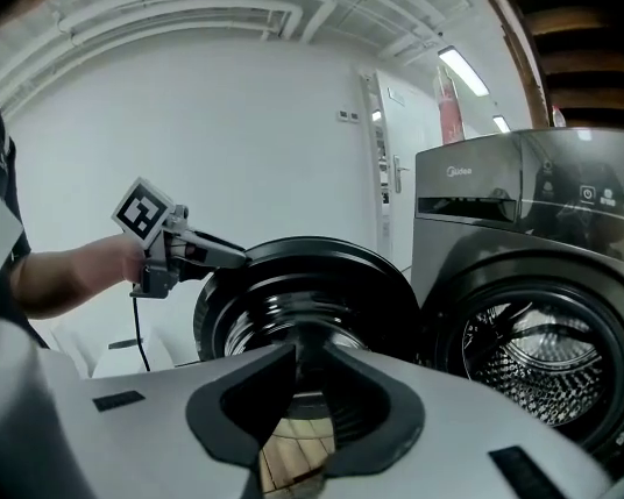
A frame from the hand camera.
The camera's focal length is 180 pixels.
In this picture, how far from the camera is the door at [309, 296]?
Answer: Measured from the camera, the door at [309, 296] is 22.4 centimetres away.
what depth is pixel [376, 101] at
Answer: As far as I can tell, pixel [376, 101] is 126.6 centimetres from the camera.
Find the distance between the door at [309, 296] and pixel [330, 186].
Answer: From the door at [309, 296] to pixel [330, 186] it is 123.0 centimetres.
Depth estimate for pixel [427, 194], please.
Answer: The range from the camera to pixel [427, 194] is 29.5 centimetres.
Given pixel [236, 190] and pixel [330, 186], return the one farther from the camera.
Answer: Between pixel [236, 190] and pixel [330, 186], the more distant from the lens is pixel [330, 186].
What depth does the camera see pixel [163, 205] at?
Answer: Relative to the camera, pixel [163, 205] sits at a depth of 17.2 centimetres.
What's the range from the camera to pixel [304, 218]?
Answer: As far as I can tell, pixel [304, 218] is 128.1 centimetres from the camera.
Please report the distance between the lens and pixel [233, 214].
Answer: Relative to the camera, pixel [233, 214] sits at a depth of 107.9 centimetres.
